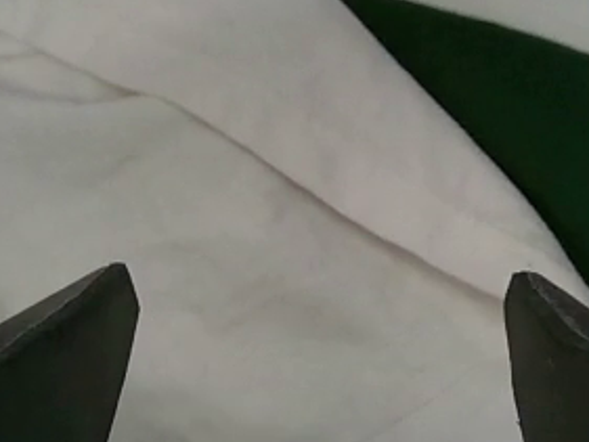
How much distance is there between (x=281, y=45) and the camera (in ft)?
1.058

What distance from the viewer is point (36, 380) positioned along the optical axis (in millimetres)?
111

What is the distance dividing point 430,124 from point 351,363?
0.096 meters

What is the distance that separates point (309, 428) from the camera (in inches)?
10.54

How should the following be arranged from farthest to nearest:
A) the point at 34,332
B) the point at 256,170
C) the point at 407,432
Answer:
the point at 256,170 > the point at 407,432 > the point at 34,332

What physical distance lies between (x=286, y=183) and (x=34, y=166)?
94 mm

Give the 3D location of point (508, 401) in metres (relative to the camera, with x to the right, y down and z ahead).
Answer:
(0.071, 0.060, 0.271)

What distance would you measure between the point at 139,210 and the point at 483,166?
12.6 cm

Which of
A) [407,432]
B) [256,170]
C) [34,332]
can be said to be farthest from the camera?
[256,170]

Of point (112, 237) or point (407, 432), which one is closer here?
point (407, 432)

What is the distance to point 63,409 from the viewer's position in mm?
122

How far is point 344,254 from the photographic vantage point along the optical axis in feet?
0.927

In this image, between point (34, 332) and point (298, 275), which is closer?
point (34, 332)

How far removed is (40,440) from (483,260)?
20.0 centimetres

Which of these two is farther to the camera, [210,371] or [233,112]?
[233,112]

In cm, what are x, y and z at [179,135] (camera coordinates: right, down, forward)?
(-4.1, -3.1, 30.2)

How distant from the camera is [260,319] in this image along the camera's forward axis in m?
0.277

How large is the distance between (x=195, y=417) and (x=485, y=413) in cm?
9.5

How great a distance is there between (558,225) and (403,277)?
0.066m

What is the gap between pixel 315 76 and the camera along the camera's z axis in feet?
1.032

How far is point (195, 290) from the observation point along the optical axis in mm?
282

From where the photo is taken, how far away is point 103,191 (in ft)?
0.979

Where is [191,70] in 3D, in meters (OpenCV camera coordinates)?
(-0.039, -0.058, 0.317)
